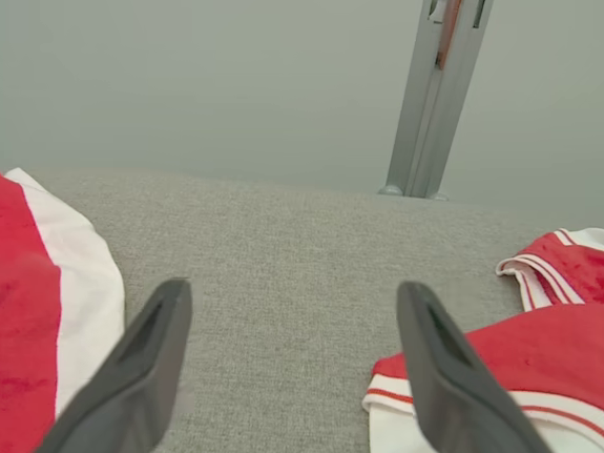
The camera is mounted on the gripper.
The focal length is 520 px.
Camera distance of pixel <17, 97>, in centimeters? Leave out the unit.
71.6

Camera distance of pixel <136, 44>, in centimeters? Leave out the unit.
68.6

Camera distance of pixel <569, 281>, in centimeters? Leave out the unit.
31.9

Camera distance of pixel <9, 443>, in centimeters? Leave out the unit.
18.8

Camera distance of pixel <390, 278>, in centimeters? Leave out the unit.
32.3

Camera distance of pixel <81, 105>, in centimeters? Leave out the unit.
72.4

